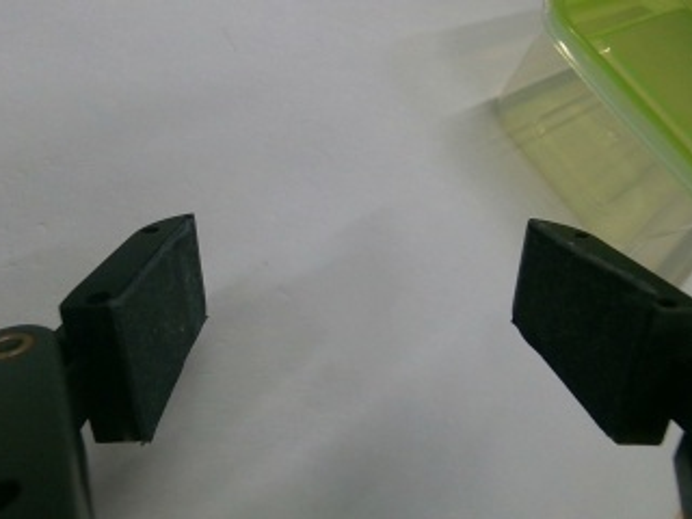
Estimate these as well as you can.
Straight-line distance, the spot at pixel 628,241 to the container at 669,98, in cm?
5.4 cm
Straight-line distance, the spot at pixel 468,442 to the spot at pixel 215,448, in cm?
6.9 cm
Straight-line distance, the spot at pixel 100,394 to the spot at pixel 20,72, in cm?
10.7 cm
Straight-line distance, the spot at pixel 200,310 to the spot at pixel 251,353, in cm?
2.2 cm
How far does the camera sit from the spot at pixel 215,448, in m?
0.104 m
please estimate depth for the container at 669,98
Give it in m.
0.169 m
